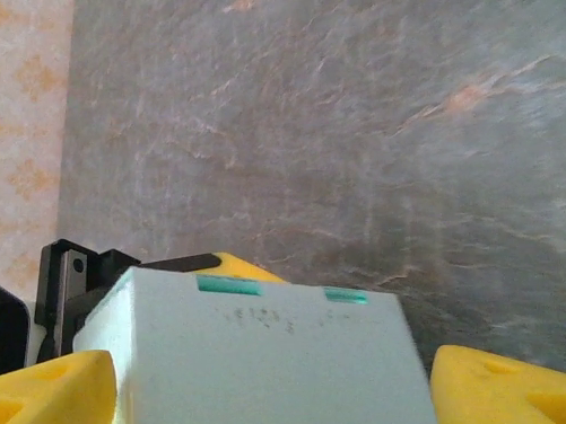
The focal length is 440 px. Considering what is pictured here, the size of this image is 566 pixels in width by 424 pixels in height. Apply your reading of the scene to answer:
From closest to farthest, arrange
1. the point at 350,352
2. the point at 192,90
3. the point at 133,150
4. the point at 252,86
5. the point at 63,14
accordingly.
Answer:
the point at 350,352
the point at 252,86
the point at 192,90
the point at 133,150
the point at 63,14

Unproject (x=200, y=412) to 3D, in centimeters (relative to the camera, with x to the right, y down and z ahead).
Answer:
(-1.8, 4.4, 9.6)

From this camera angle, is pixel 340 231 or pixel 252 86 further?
pixel 252 86

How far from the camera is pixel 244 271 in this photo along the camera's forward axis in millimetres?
159

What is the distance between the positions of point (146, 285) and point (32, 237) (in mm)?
624

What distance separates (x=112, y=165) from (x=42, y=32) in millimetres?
250

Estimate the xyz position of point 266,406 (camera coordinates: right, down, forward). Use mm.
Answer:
(-4, 45, 103)

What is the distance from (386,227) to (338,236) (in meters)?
0.029

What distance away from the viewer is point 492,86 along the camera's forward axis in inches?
6.36

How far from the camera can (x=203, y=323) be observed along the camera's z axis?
0.360 feet

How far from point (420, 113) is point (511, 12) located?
0.154ft

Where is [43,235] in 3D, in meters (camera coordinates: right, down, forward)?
(-0.356, 0.034, 0.643)

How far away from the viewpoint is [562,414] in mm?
75

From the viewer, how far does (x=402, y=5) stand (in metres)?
0.188

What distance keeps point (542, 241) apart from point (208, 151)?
0.217m

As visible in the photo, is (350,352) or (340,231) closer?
(350,352)

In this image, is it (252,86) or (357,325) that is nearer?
(357,325)

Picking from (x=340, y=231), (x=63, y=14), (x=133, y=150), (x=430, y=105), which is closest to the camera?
(x=430, y=105)

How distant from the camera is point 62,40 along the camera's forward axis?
569 mm

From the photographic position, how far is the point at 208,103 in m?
0.307

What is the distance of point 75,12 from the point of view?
53.4cm

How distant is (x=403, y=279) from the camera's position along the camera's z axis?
0.193 meters
